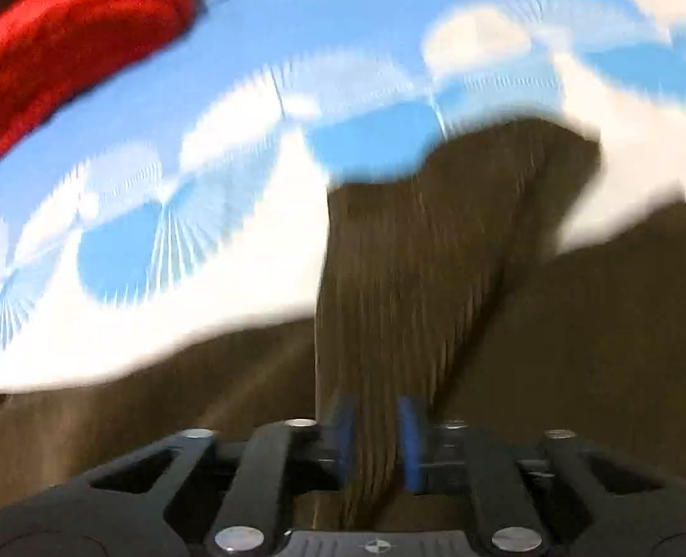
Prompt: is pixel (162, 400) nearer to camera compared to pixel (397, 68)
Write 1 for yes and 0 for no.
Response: 1

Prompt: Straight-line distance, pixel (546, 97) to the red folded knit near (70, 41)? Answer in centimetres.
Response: 80.9

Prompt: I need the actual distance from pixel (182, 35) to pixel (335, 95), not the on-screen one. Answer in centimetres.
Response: 49.9

